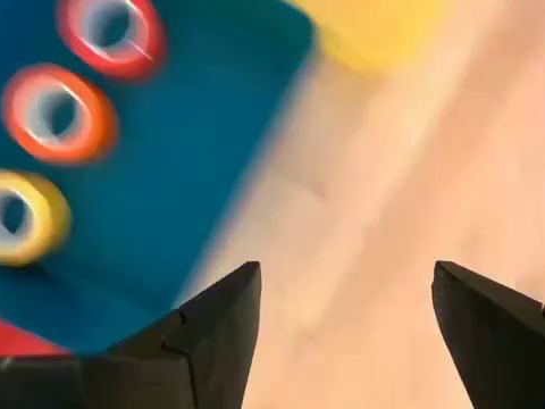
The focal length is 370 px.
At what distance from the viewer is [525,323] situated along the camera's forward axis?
62mm

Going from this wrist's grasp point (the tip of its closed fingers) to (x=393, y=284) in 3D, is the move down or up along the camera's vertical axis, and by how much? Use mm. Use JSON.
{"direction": "down", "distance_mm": 46}

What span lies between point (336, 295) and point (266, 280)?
0.059 meters

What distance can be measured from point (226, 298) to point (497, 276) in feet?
0.973

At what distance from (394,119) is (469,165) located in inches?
2.89

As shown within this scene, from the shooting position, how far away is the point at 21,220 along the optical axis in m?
0.285

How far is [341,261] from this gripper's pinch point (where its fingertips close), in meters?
0.192

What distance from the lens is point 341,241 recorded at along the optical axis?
0.963ft

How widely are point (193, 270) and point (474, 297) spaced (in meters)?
0.246

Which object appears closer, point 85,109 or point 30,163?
point 85,109

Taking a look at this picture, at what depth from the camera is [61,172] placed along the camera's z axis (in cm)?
29.3

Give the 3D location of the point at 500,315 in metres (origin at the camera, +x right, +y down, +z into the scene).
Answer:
(0.045, 0.022, 0.068)

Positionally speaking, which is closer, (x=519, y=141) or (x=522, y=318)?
(x=522, y=318)

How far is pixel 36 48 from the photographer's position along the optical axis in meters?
0.274

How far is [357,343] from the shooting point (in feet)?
0.986

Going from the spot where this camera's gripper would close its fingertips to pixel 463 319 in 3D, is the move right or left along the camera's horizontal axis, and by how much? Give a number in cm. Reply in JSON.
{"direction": "right", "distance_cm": 2.4}

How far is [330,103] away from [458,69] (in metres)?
0.107

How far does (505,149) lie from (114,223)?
32.0cm

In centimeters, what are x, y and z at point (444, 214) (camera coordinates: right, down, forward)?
(14.2, 0.8, 29.1)

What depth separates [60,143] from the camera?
26.8 cm

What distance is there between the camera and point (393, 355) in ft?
0.987

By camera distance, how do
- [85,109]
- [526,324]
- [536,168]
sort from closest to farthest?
[526,324]
[85,109]
[536,168]

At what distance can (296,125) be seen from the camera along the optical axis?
287 mm

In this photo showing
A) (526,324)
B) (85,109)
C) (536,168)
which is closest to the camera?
(526,324)

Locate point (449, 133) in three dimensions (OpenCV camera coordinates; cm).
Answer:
(14.3, -5.8, 28.5)

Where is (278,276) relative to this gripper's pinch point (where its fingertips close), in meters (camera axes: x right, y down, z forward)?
(-0.016, 0.038, 0.189)

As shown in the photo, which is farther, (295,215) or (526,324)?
(295,215)
